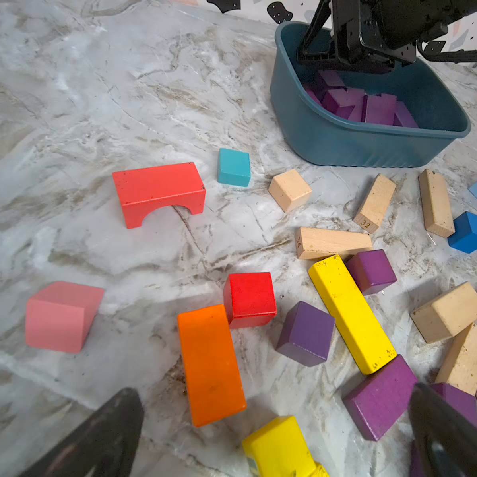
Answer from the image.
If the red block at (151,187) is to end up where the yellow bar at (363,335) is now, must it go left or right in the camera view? Right.
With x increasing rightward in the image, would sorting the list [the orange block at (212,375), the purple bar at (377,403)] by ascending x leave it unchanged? Yes.
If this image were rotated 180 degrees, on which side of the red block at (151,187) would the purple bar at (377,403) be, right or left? Left.
